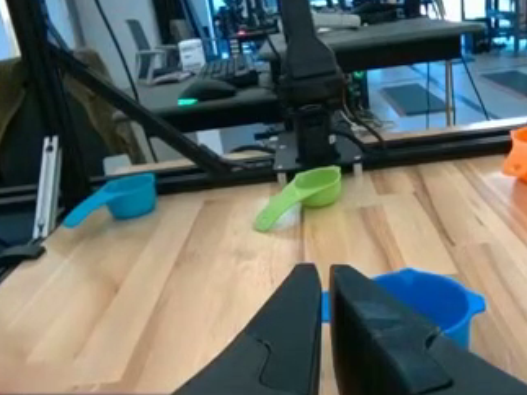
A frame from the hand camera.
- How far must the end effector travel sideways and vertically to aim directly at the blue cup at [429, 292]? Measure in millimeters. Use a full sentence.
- In the plane normal to the approach direction, the tool must move to align with the blue cup at [429, 292] by 95 mm to the right and 140 mm down.
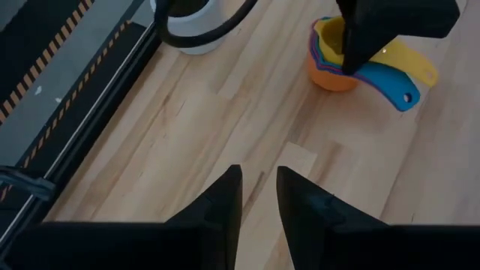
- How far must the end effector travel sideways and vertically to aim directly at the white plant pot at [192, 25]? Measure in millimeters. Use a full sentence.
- In the plane normal to the approach direction, the tool must move to align with the white plant pot by 76 mm to the left and 85 mm up.
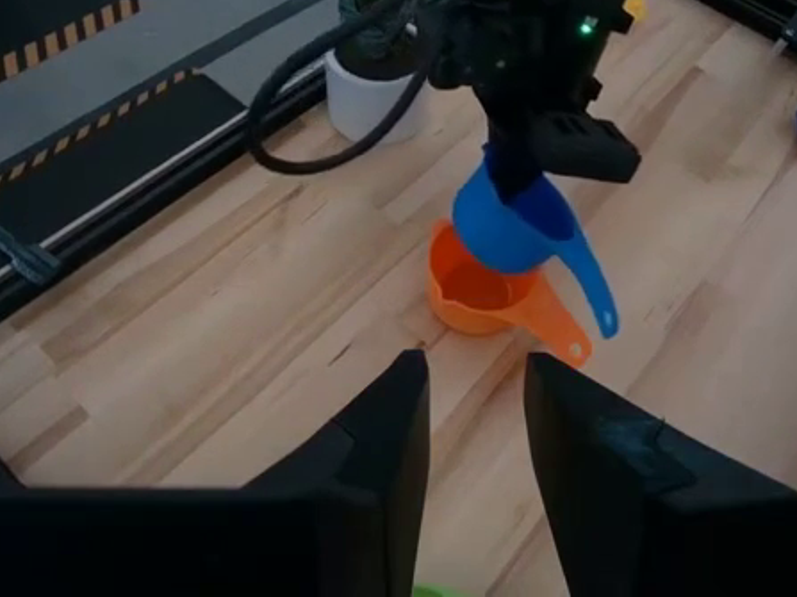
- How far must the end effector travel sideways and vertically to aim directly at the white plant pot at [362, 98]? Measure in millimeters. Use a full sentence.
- In the plane normal to the approach direction, the tool must move to align with the white plant pot at [362, 98] by 71 mm to the left and 34 mm up.
